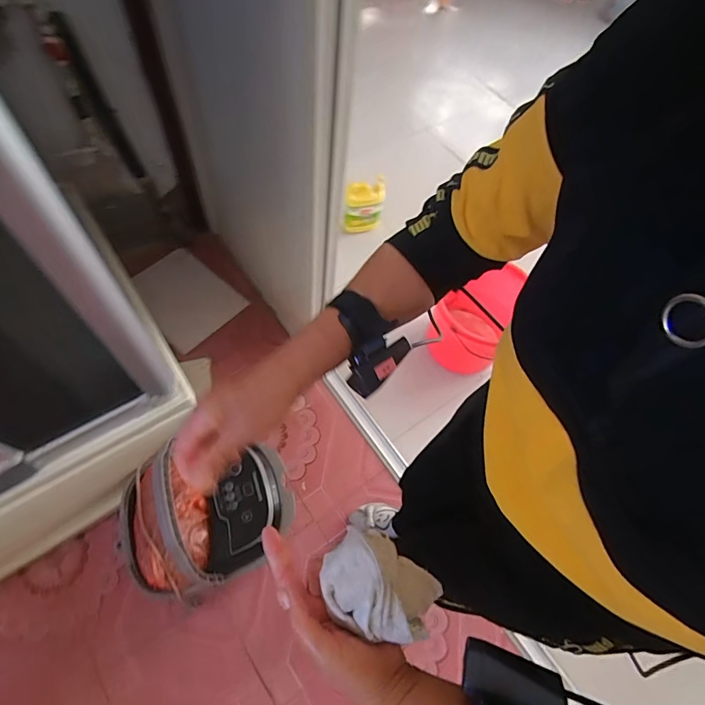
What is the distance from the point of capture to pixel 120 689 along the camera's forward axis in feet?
3.243

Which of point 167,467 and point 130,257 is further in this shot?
point 130,257

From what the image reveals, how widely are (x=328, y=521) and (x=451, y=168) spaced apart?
90.79 inches

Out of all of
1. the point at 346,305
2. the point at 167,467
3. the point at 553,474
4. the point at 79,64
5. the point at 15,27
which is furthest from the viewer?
the point at 79,64

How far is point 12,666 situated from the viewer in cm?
104.0

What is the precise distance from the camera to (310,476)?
128.3 centimetres

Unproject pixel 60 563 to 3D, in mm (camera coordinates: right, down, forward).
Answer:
(-778, 562, 1125)

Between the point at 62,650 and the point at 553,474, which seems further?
the point at 62,650

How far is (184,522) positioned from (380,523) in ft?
1.781

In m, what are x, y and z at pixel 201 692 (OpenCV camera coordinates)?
(-0.367, 0.824, 1.021)

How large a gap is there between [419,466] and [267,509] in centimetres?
36.9

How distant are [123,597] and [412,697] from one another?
109.5 centimetres

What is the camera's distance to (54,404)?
74.7 centimetres

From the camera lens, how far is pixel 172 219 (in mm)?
1707

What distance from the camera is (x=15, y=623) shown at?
42.47 inches

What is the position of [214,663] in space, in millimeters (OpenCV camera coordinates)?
(-346, 775, 1052)

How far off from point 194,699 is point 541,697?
1.067 m

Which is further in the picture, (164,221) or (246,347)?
(164,221)

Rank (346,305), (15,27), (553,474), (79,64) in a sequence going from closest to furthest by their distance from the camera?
1. (553,474)
2. (346,305)
3. (15,27)
4. (79,64)

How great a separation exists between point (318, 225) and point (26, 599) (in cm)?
122.4

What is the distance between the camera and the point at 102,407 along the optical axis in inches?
32.72

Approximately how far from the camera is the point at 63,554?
3.714ft

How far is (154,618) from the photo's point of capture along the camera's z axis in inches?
42.35
